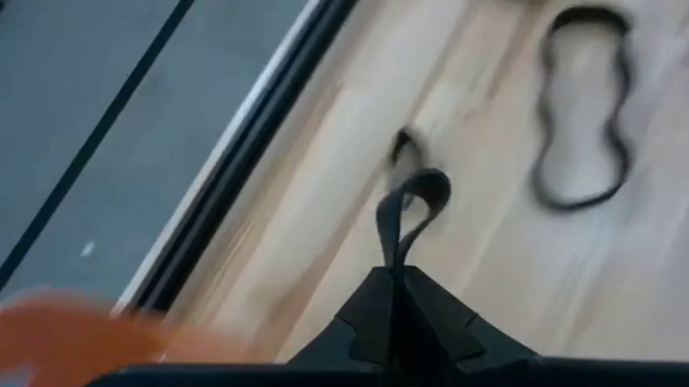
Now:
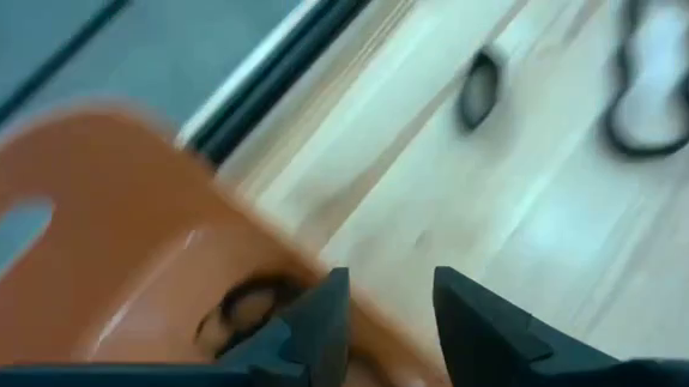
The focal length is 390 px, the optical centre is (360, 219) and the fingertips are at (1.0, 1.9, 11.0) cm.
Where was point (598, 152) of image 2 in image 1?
[531, 212]
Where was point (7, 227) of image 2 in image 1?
out of view
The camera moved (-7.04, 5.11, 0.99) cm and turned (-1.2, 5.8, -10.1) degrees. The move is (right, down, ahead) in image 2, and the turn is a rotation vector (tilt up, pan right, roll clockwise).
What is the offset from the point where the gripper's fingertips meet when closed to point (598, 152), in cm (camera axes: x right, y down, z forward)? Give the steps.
Same point in image 1: (531, 212)
Lens distortion: small
With the camera's turn undone = (531, 212) rotated by (1.2, -5.8, 10.1) degrees = (485, 230)
Disparity in x = 485 − 598 = -113 px
Pixels from centre = 485 − 360 = 125 px
Depth = (focal length × move right − pixels from centre × move ahead) ÷ disparity = (390 × (-7.04) − 125 × 0.99) ÷ (-113) = (-2745.6 − 123.75) ÷ (-113) = -2869.35 ÷ (-113) = 25.4 cm
Right of the camera ≈ 15.7 cm
Down from the camera ≈ -4.4 cm
From the fingertips = (right, down, depth) − fingertips = (15.7, -4.4, 25.4) − (1.0, 1.9, 11.0) = (14.7, -6.3, 14.4) cm
Is that point where the fingertips would close? no
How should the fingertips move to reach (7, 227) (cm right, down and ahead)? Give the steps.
Same point in image 1: out of view, so can't triangulate
Estimated depth ≈ 17.1 cm
Right of the camera ≈ -15.7 cm
Down from the camera ≈ 0.4 cm
From the fingertips = (right, down, depth) − fingertips = (-15.7, 0.4, 17.1) − (1.0, 1.9, 11.0) = (-16.7, -1.5, 6.1) cm
Is that point where the fingertips would close? no
